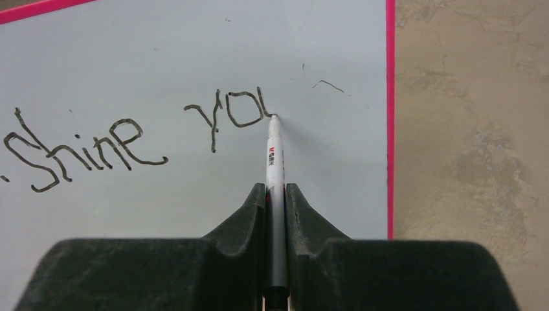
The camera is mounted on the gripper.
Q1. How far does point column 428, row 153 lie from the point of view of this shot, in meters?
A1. 0.367

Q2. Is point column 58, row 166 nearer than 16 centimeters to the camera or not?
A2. No

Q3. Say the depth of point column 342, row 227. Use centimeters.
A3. 26.2

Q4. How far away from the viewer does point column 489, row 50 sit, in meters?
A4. 0.404

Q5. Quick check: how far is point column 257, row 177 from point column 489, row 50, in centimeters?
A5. 40.8

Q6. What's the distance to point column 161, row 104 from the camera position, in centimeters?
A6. 18.3

